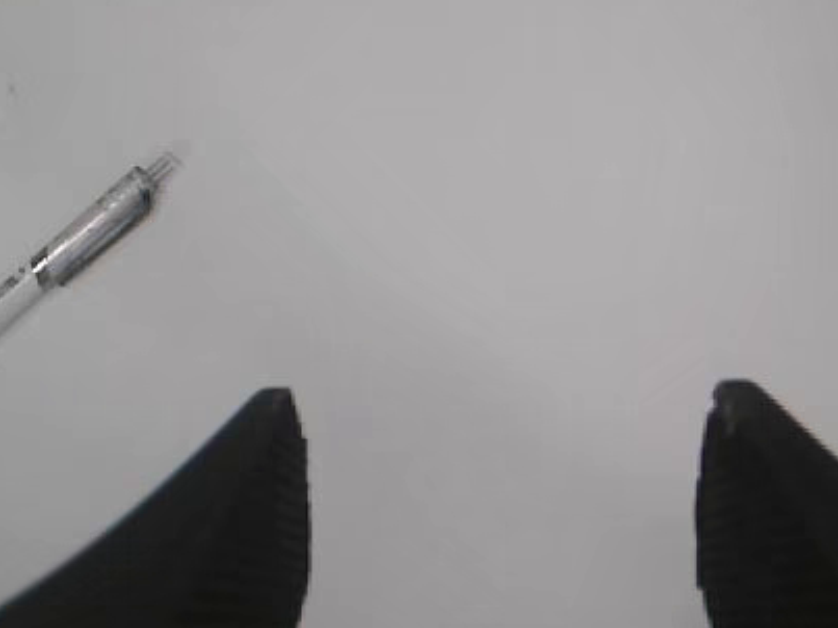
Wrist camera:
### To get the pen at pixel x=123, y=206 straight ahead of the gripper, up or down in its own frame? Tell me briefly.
You'd move down.

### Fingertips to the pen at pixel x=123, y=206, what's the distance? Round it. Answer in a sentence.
The distance separating the pen at pixel x=123, y=206 from the fingertips is 29 cm.

